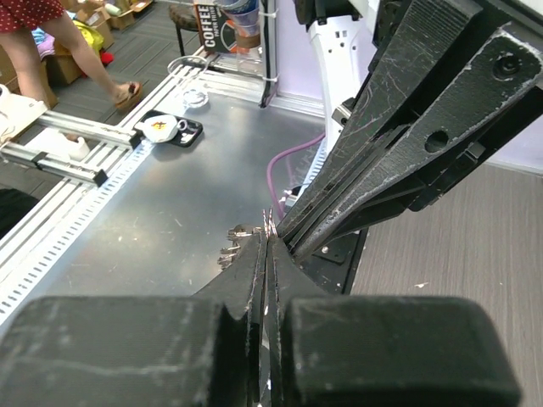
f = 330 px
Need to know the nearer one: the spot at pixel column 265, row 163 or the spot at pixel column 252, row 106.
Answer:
The spot at pixel column 265, row 163.
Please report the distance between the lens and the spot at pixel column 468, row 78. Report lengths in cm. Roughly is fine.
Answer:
12 centimetres.
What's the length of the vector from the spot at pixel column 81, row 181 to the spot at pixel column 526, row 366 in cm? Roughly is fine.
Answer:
80 centimetres.
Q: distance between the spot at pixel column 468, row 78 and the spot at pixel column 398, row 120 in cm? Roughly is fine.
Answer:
3 centimetres.
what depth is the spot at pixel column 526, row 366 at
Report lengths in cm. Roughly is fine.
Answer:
45 centimetres.
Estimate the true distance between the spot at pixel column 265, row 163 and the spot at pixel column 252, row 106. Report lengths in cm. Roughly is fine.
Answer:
20 centimetres.
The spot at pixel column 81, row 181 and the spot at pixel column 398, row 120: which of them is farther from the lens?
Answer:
The spot at pixel column 81, row 181.
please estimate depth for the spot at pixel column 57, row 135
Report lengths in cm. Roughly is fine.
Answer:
75 centimetres.
